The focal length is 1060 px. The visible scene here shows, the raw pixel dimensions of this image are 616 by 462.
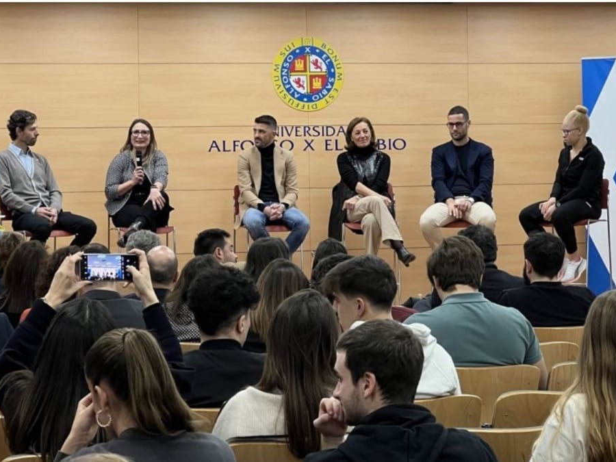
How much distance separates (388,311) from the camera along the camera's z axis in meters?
3.84

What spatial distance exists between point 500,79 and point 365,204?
232cm

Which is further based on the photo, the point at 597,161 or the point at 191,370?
the point at 597,161

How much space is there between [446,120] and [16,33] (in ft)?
13.1

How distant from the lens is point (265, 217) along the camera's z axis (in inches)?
339

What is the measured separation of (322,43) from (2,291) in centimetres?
493

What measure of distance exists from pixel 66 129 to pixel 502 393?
6.47 metres

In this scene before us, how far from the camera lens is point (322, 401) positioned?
261 cm

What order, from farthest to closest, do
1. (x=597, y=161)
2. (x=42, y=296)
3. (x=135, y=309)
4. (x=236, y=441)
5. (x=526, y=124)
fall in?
(x=526, y=124), (x=597, y=161), (x=42, y=296), (x=135, y=309), (x=236, y=441)

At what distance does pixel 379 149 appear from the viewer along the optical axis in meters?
9.70

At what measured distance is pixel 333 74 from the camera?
9.72 meters

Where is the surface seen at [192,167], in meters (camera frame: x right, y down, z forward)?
(-1.05, -0.58, 9.55)

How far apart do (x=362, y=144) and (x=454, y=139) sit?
2.63 feet

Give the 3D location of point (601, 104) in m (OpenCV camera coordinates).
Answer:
(2.64, -1.14, 9.57)

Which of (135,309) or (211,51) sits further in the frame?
(211,51)

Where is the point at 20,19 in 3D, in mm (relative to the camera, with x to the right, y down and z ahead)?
(-2548, -1877, 9310)

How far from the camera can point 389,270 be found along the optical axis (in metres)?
3.86

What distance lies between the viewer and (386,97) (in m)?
9.77

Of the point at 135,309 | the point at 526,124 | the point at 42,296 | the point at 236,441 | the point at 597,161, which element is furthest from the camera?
the point at 526,124

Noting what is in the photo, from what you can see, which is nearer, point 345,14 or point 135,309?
point 135,309

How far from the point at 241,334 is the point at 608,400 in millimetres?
1338

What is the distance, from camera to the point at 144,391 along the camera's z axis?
7.79ft

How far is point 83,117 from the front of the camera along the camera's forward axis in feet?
30.9
